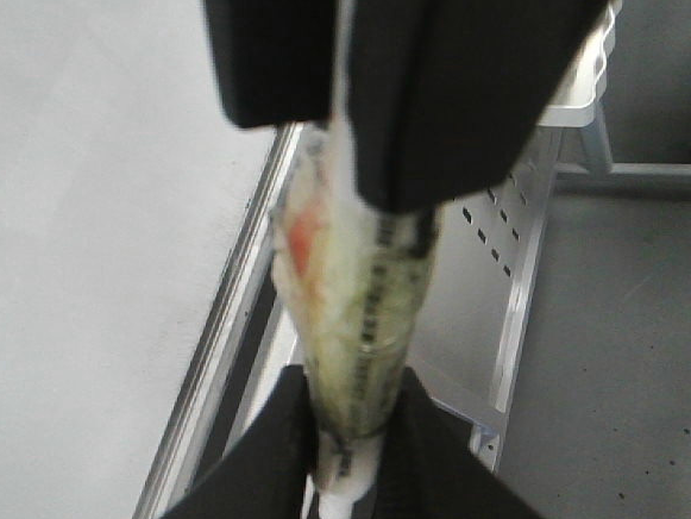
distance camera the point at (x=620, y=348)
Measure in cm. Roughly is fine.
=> 86
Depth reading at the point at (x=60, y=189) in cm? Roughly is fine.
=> 16
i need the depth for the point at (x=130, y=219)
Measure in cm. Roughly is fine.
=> 19
